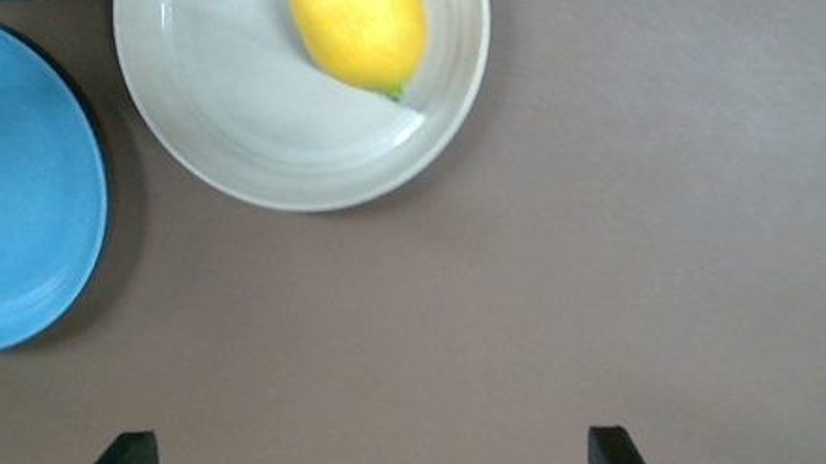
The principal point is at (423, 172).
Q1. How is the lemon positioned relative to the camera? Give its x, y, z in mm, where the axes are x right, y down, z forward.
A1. (-30, -79, 338)

